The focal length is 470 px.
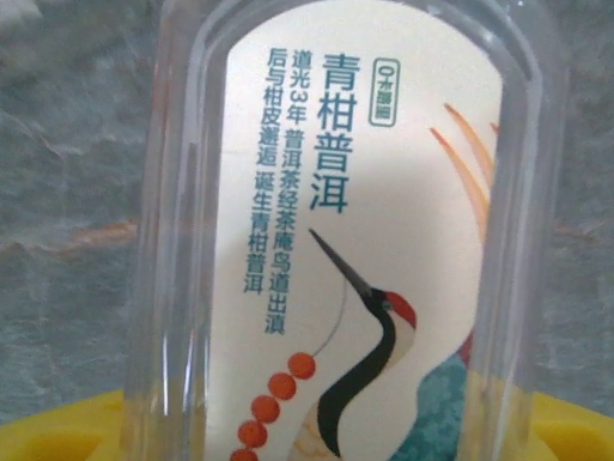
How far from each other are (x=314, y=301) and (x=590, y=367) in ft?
0.387

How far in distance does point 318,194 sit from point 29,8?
153 millimetres

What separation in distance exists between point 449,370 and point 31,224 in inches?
5.35

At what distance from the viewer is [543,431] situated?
69 millimetres

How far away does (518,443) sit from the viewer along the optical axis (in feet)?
0.215

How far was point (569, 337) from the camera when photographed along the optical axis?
0.140 meters

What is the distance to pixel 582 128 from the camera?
150 millimetres

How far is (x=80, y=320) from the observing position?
14.1cm

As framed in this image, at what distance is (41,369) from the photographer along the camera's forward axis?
0.139 m

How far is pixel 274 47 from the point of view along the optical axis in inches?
2.47

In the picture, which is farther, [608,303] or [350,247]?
[608,303]

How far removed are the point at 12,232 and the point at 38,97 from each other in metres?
0.045

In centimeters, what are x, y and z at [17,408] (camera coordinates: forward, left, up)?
(13.7, 8.5, -5.2)

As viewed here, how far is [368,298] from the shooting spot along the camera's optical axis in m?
0.061

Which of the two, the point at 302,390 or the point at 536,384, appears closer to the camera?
the point at 302,390

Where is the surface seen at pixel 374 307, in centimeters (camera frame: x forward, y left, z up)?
(6.1, -0.9, -1.0)
